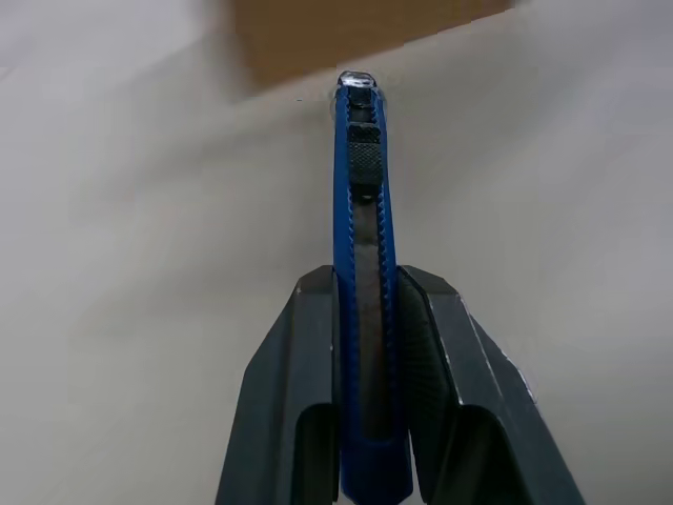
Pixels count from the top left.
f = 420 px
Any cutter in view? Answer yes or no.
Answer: yes
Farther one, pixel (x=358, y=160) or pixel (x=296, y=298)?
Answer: pixel (x=358, y=160)
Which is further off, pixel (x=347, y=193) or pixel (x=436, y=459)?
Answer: pixel (x=347, y=193)
